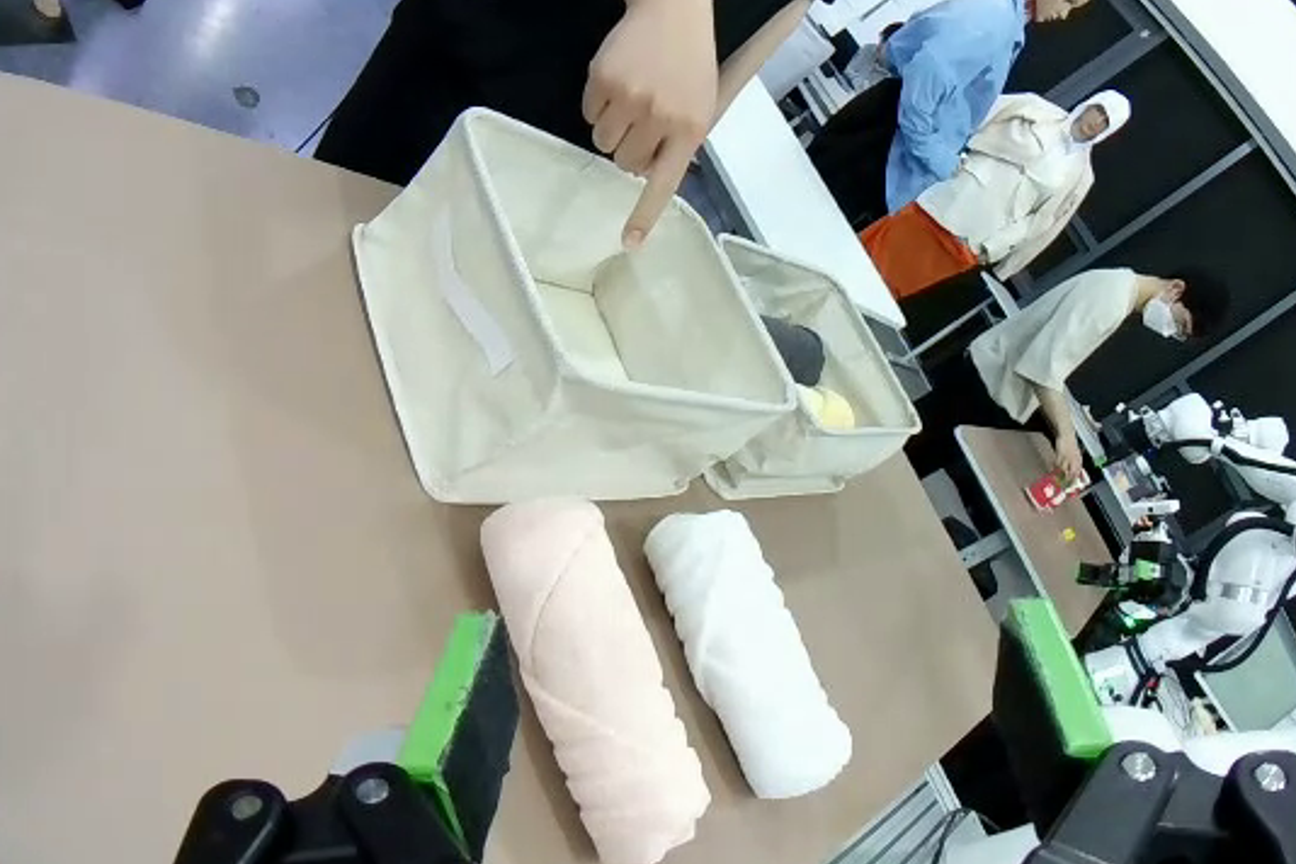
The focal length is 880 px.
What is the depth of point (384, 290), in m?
0.54
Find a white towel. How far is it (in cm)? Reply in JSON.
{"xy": [753, 673], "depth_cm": 57.1}
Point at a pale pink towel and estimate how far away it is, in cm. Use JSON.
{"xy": [590, 673], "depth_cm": 45.2}
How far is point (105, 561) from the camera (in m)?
0.31
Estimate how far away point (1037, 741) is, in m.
0.11
